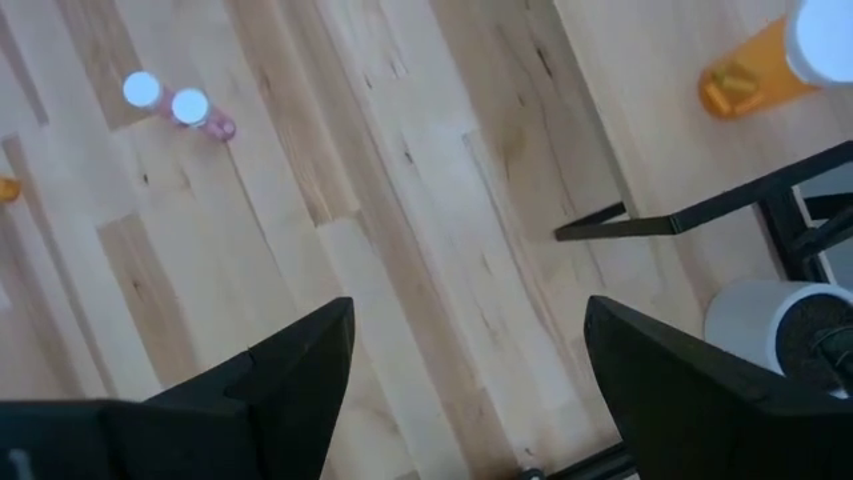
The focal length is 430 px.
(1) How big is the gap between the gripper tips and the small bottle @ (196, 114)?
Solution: 30.7 cm
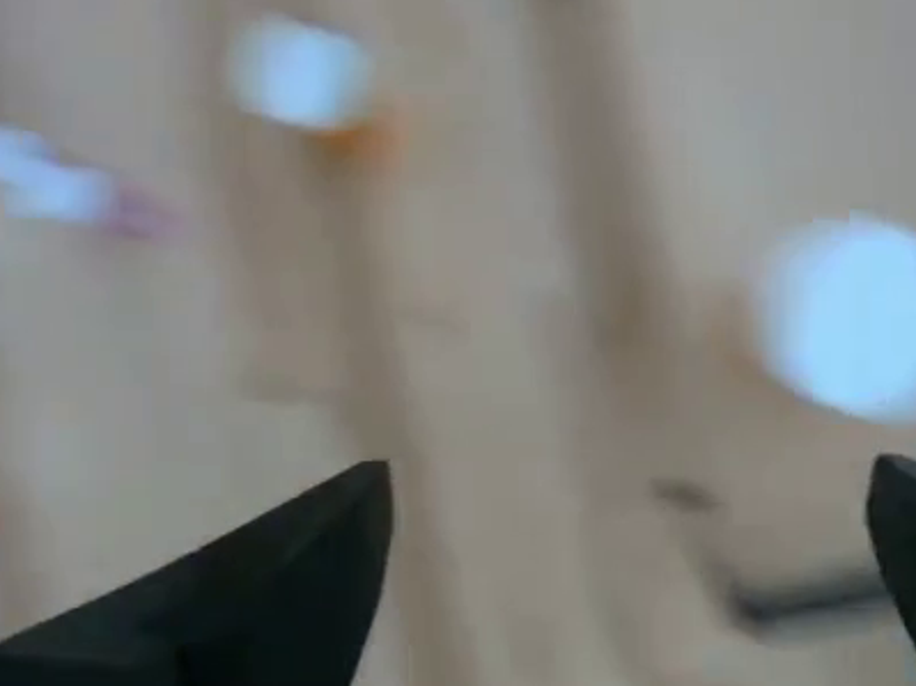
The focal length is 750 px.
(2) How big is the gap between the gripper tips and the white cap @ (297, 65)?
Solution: 28.8 cm
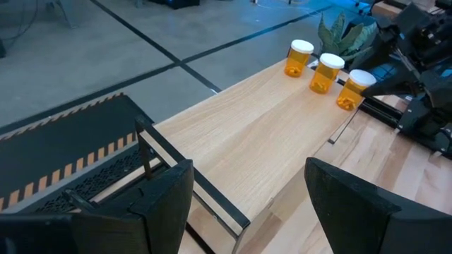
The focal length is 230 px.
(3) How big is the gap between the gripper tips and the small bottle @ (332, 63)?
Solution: 38.5 cm
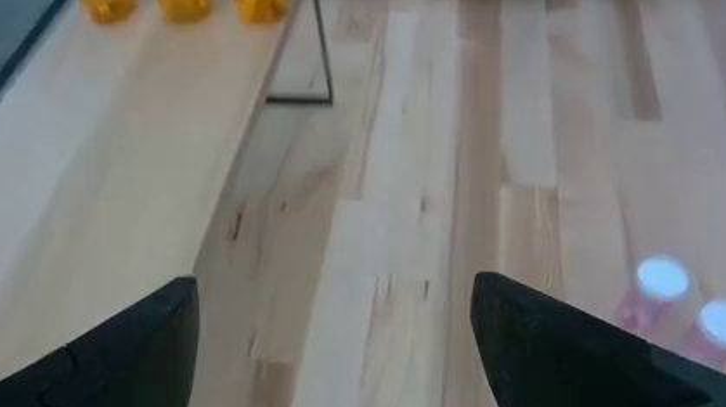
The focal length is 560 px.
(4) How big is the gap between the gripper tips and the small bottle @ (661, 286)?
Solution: 29.8 cm
